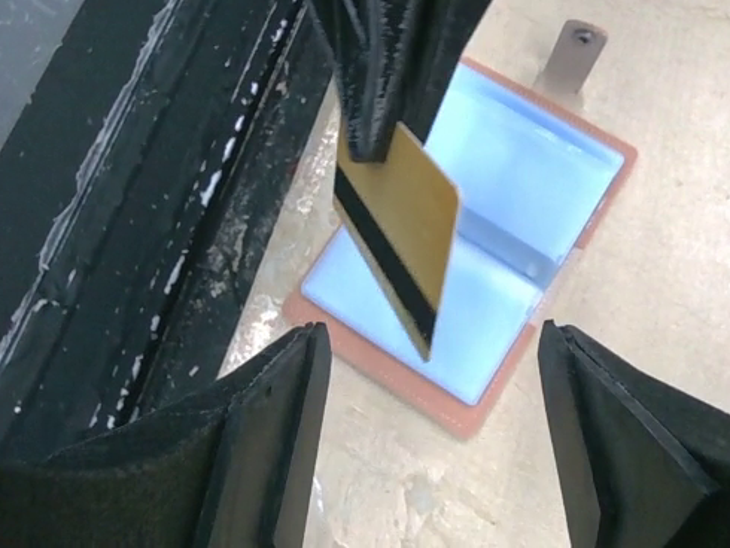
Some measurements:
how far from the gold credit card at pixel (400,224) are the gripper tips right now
4.4 centimetres in a straight line.
